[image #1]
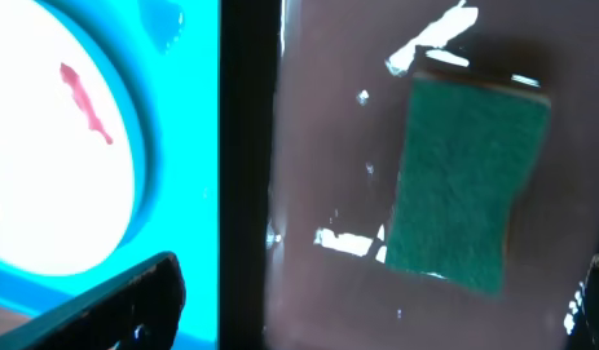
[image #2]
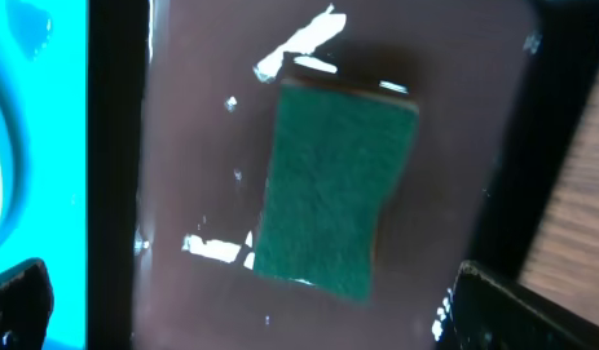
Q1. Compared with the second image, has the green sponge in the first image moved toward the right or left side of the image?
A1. right

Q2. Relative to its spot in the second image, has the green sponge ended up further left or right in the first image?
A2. right

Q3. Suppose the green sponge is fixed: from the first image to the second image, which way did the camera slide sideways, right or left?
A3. right

